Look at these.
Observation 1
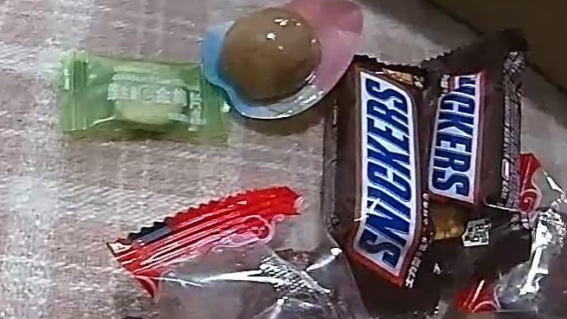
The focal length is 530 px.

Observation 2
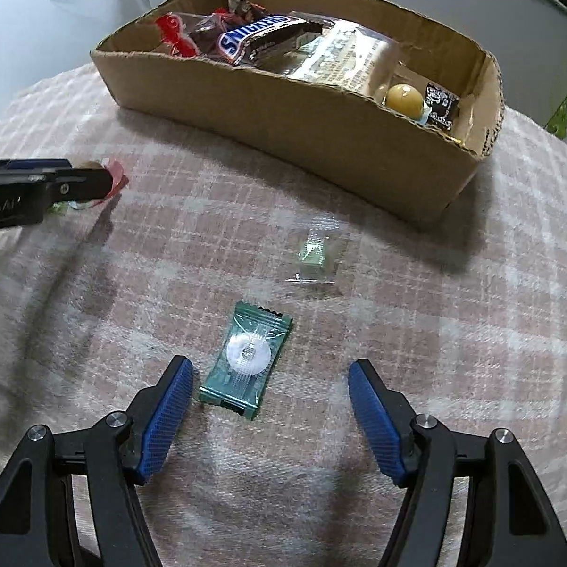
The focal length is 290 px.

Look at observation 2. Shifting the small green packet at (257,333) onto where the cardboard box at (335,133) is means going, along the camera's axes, 3 centimeters right, 9 centimeters up and 1 centimeter back.
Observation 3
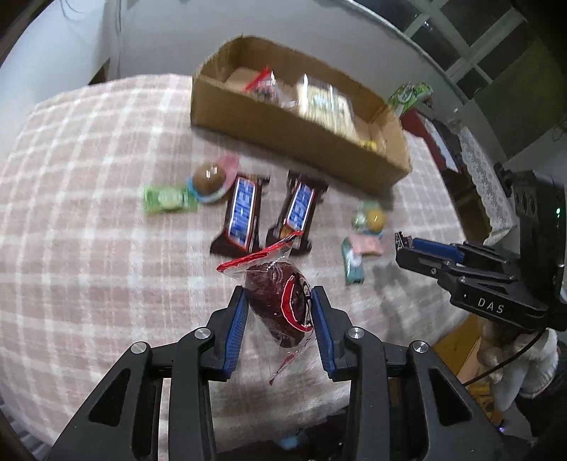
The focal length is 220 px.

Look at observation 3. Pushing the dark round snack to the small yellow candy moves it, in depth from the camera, farther
